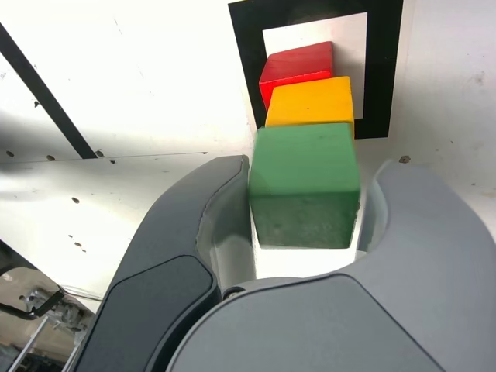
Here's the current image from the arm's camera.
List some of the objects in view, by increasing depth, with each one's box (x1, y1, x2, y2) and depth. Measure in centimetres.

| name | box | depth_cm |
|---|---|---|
| yellow cube | [266, 77, 354, 138] | 14.3 |
| red cube | [260, 42, 334, 109] | 17.1 |

